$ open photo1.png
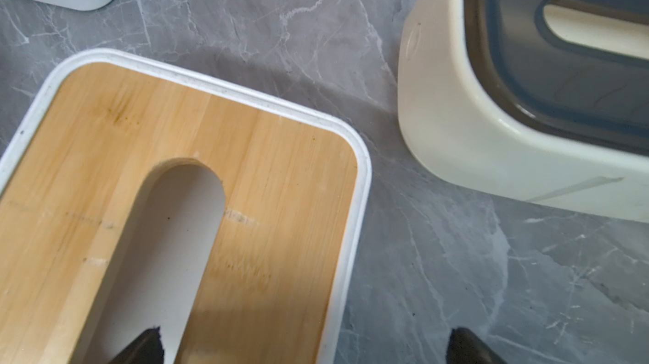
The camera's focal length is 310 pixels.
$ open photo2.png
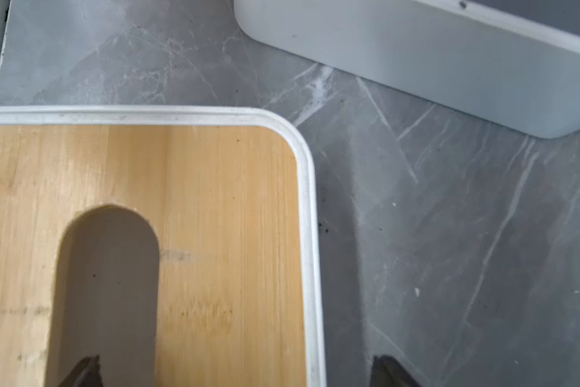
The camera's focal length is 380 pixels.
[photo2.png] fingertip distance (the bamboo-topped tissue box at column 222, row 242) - 4 centimeters
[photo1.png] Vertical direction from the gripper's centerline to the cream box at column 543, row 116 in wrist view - Up
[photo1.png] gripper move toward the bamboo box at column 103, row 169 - 7 centimeters left, 4 centimeters up and 4 centimeters forward
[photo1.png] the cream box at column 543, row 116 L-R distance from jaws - 9 centimeters right
